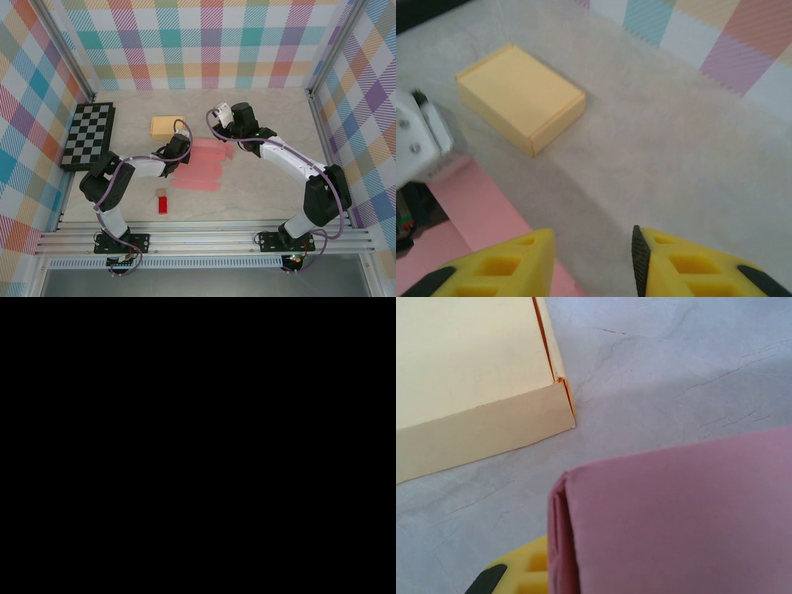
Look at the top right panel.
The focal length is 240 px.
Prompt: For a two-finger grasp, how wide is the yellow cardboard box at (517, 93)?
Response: ~15.7 centimeters

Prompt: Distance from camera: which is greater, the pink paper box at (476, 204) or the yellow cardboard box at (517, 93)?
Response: The yellow cardboard box

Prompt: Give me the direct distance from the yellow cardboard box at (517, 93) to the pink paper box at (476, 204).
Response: ~18.8 centimeters

